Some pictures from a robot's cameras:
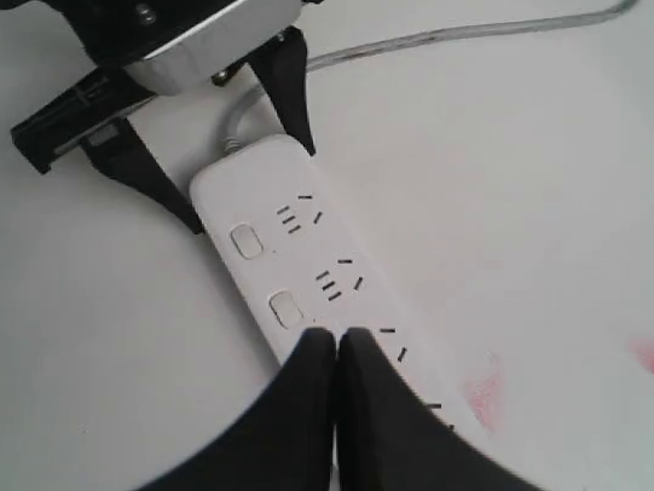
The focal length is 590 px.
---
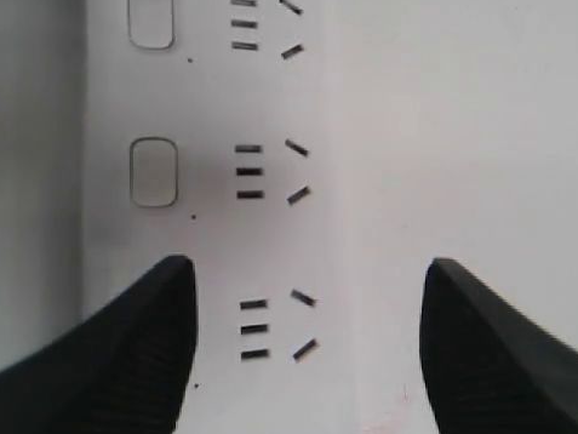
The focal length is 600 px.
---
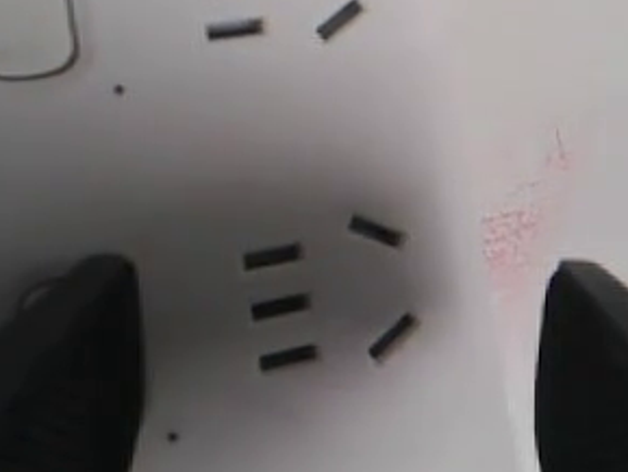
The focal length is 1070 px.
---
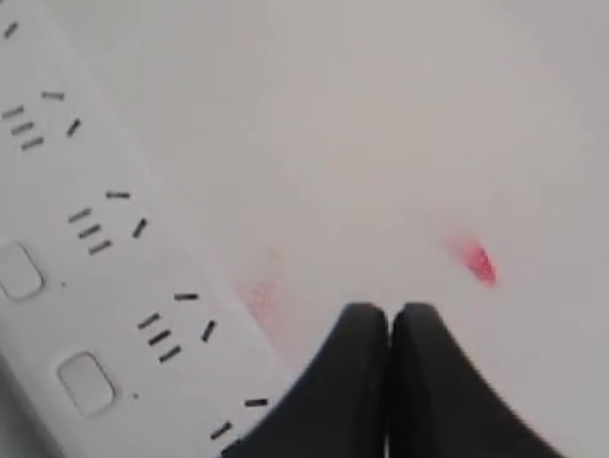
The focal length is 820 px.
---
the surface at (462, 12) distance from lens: 40.9 centimeters
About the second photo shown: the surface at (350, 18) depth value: 20.6 centimeters
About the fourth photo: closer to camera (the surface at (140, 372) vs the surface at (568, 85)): the surface at (140, 372)
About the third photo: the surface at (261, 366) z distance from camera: 13.5 centimeters
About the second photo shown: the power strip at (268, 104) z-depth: 16.2 centimeters
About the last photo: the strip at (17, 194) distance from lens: 27.6 centimeters
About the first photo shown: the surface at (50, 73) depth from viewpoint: 37.5 centimeters
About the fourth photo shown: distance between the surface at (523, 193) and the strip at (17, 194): 22.2 centimeters
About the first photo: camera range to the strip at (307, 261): 30.9 centimeters
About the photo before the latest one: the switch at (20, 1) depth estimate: 12.1 centimeters
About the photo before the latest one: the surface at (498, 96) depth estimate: 17.9 centimeters
